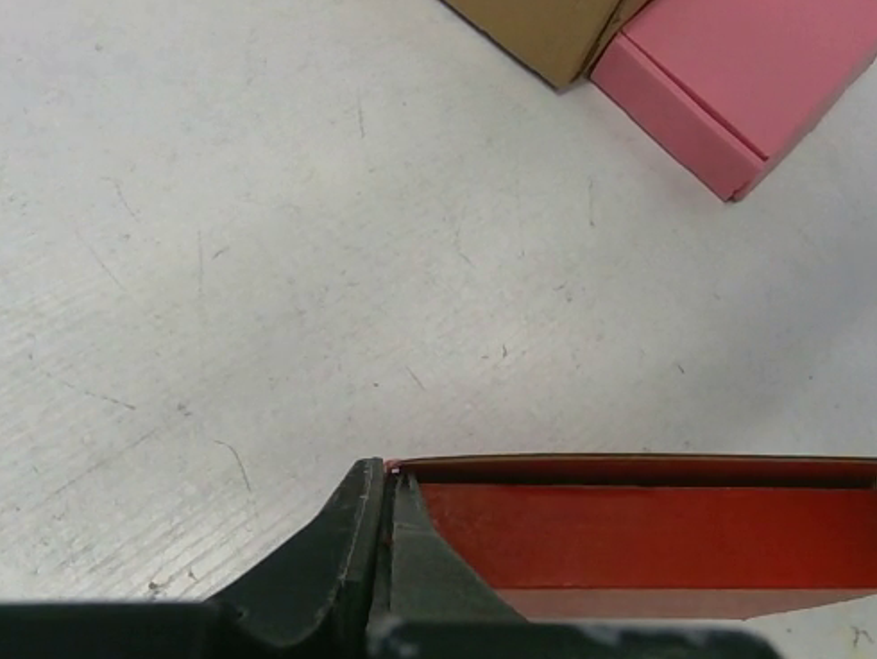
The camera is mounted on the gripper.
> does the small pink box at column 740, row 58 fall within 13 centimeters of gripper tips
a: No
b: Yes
a
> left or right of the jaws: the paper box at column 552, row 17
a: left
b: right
b
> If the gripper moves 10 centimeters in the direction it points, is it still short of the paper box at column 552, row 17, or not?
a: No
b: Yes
b
